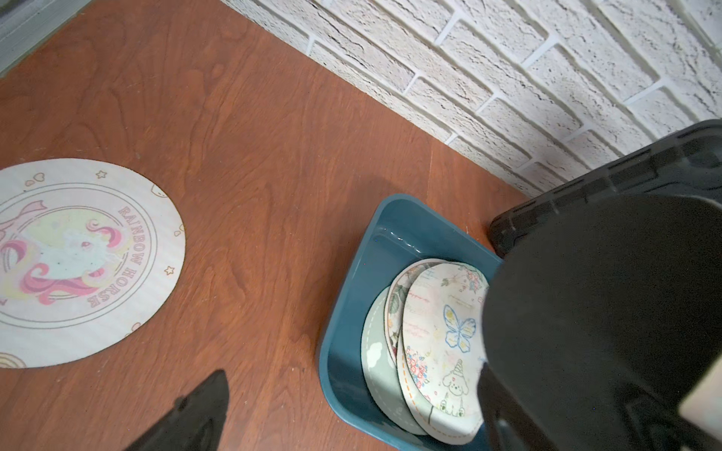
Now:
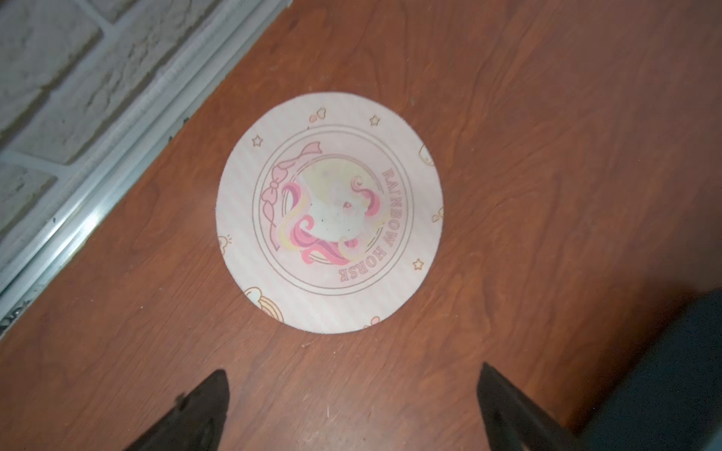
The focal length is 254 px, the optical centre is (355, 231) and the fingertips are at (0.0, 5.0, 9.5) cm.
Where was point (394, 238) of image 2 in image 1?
[141, 257]
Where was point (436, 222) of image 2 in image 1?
[179, 235]
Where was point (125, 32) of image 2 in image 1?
out of view
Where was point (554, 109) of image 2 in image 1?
[255, 146]
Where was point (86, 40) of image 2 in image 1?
out of view
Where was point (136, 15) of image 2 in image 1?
out of view
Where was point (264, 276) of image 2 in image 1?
out of view
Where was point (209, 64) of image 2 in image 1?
out of view
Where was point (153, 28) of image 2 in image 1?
out of view
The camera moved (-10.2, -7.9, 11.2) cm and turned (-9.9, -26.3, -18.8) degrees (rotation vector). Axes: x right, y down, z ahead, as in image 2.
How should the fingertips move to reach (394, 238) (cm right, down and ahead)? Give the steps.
In image 1: (141, 257)
Lens distortion: small
With the camera's turn undone = (141, 257) rotated by (9.9, 26.3, 18.8) degrees = (298, 173)
Parallax in x = 298 - 394 = -96 px
Pixels from centre = 298 - 355 = -57 px
Depth = (focal length * move right - pixels from centre * move ahead) / parallax = (254 * (-10.2) - (-57) * 11.2) / (-96) = (-2590.8 - (-638.4)) / (-96) = -1952.4 / (-96) = 20.3 cm
Right of the camera = (x - centre x) * depth / focal length = (394 - 355) * 20.3 / 254 = 3.1 cm
Down from the camera = (y - centre y) * depth / focal length = (238 - 231) * 20.3 / 254 = 0.6 cm
From the fingertips = (right, down, depth) - fingertips = (3.1, 0.6, 20.3) - (0.0, 5.0, 9.5) = (3.1, -4.4, 10.8) cm
Is that point where the fingertips would close? no
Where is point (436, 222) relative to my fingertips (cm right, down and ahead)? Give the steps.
In image 1: (179, 235)
Lens distortion: small
With the camera's turn undone = (179, 235) rotated by (9.9, 26.3, 18.8) degrees = (327, 162)
Parallax in x = 327 - 436 = -109 px
Pixels from centre = 327 - 355 = -28 px
Depth = (focal length * move right - pixels from centre * move ahead) / parallax = (254 * (-10.2) - (-28) * 11.2) / (-109) = (-2590.8 - (-313.6)) / (-109) = -2277.2 / (-109) = 20.9 cm
Right of the camera = (x - centre x) * depth / focal length = (436 - 355) * 20.9 / 254 = 6.7 cm
Down from the camera = (y - centre y) * depth / focal length = (222 - 231) * 20.9 / 254 = -0.7 cm
From the fingertips = (right, down, depth) - fingertips = (6.7, -0.7, 20.9) - (0.0, 5.0, 9.5) = (6.7, -5.7, 11.4) cm
Is that point where the fingertips would close? no
